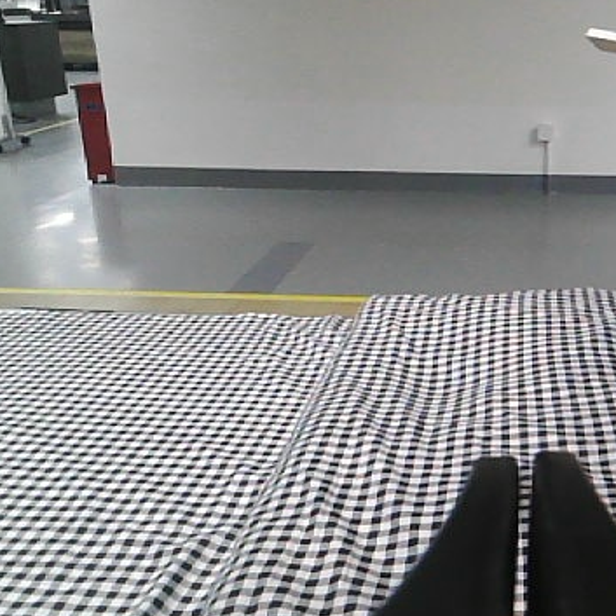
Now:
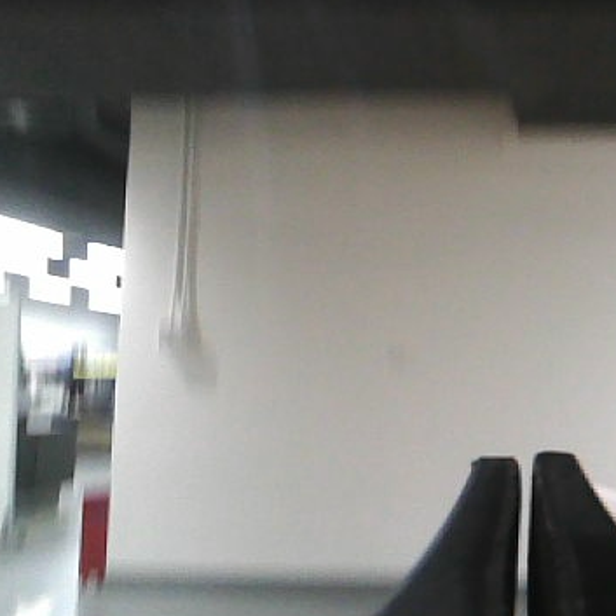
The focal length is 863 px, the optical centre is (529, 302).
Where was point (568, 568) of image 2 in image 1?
on the gripper
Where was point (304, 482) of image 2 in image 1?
[298, 76]
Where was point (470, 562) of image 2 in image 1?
on the gripper
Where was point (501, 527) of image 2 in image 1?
on the gripper
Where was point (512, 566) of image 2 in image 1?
on the gripper
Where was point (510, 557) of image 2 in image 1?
on the gripper
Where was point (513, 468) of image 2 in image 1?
on the gripper
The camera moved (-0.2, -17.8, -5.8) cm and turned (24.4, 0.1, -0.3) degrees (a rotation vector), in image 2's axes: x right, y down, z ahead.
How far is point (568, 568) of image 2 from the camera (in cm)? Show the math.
Match in image 1: it moves with the camera, so can't triangulate
Depth ~ 8.6 cm
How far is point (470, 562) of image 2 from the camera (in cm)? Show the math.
Match in image 1: it moves with the camera, so can't triangulate
Depth ~ 8.8 cm
